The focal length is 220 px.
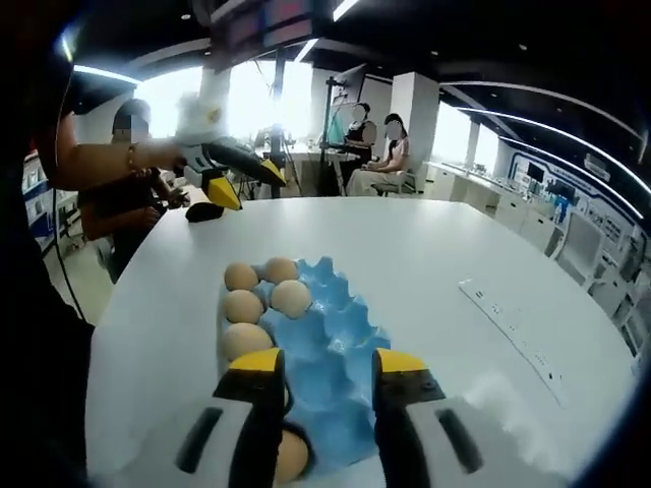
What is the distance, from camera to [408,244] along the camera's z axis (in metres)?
0.421

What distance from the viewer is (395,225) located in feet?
1.647

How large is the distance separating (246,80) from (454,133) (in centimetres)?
520.0

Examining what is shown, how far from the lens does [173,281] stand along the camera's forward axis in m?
0.258

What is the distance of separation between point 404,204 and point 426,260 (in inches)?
13.69

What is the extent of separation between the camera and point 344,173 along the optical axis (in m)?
2.119

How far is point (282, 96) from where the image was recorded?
58.8 centimetres

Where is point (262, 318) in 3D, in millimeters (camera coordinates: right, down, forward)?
(-60, 62, 182)

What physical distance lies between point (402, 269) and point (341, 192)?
6.271 ft

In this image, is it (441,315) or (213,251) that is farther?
(213,251)

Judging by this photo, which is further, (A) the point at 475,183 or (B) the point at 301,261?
(A) the point at 475,183

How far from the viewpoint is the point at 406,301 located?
0.276m

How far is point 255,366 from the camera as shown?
0.278 ft

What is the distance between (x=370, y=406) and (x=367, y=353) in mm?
57

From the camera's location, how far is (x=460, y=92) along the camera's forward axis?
320.7 cm

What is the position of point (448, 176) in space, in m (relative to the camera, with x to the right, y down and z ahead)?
(1.691, -1.051, 2.562)

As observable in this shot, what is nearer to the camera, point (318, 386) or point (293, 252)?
point (318, 386)

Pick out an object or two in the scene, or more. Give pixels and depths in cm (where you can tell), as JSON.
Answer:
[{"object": "white power strip", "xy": [509, 329]}, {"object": "tray", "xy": [330, 329], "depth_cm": 19.0}]
